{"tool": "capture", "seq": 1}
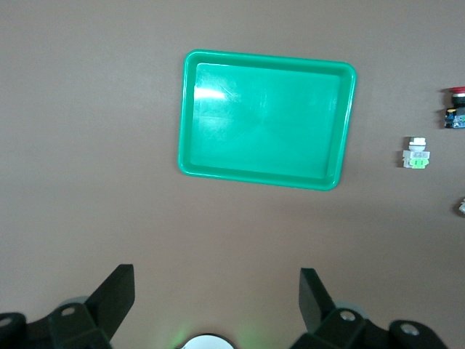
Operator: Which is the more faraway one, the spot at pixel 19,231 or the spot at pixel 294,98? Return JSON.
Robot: {"estimate": "spot at pixel 19,231"}
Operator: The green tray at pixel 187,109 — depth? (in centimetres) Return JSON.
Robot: {"estimate_cm": 58.4}
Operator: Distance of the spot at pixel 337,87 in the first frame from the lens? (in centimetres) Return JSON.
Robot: {"estimate_cm": 56.3}
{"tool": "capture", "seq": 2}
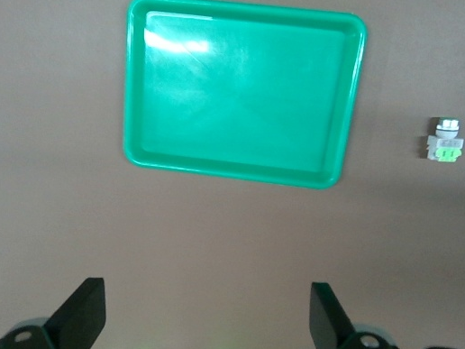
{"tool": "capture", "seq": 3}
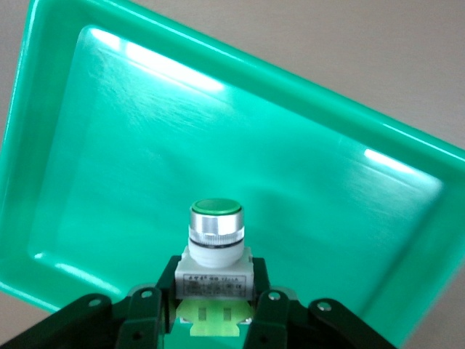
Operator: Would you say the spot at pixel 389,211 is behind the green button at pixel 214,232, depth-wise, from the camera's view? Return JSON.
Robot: {"estimate": true}
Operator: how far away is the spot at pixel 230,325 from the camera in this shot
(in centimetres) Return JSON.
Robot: {"estimate_cm": 13.5}
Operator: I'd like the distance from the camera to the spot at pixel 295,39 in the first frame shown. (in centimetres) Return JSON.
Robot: {"estimate_cm": 55.3}
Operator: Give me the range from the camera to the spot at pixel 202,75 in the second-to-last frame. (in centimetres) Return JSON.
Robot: {"estimate_cm": 52.9}
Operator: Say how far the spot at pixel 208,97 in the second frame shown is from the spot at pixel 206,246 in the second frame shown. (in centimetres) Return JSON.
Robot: {"estimate_cm": 25.5}
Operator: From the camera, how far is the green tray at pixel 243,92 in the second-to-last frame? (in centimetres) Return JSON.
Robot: {"estimate_cm": 53.1}
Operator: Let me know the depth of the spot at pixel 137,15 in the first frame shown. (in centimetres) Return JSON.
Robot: {"estimate_cm": 56.4}
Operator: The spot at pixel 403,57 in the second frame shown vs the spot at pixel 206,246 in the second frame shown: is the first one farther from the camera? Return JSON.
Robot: {"estimate": false}
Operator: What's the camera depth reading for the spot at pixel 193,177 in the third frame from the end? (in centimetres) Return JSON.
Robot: {"estimate_cm": 62.3}
